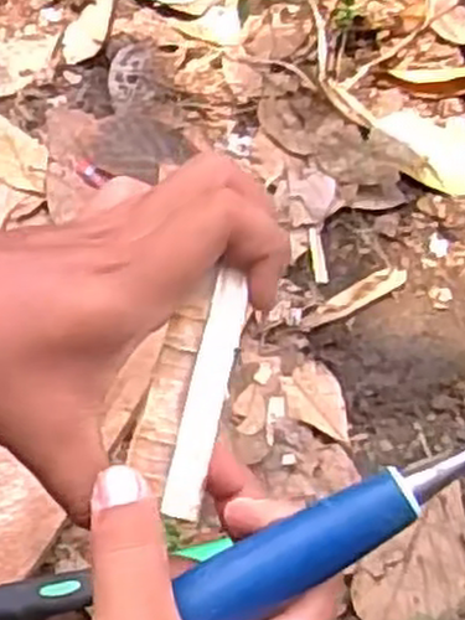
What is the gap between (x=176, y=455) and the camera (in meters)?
0.325

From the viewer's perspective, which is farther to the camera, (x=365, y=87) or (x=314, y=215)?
(x=365, y=87)

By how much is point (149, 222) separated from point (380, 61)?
1.904 feet

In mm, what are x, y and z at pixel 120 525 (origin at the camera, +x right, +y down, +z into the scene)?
(-36, 69, 301)

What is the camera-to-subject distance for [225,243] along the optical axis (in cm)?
32.8

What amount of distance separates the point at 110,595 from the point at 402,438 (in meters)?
0.422

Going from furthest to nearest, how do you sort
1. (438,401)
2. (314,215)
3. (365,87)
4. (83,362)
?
(365,87) > (314,215) > (438,401) > (83,362)

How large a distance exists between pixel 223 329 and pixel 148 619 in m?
0.103

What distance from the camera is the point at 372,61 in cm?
85.8

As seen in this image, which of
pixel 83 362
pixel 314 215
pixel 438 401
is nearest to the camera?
pixel 83 362

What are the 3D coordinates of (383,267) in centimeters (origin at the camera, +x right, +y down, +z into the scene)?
(11.9, -3.4, 75.5)

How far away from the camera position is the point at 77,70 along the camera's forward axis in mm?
838

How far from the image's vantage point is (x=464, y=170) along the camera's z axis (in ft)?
2.670

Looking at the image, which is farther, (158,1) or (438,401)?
(158,1)

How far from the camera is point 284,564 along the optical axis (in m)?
0.305

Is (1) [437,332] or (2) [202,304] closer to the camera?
(2) [202,304]

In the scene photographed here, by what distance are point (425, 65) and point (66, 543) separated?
0.529 metres

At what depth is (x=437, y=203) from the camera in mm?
794

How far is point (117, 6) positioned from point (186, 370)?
2.066 ft

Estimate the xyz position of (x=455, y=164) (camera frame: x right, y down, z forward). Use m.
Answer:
(0.189, -0.124, 0.816)

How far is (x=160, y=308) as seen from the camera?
0.324 metres

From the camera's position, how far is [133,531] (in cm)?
29.9

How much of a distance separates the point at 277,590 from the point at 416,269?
1.611 ft
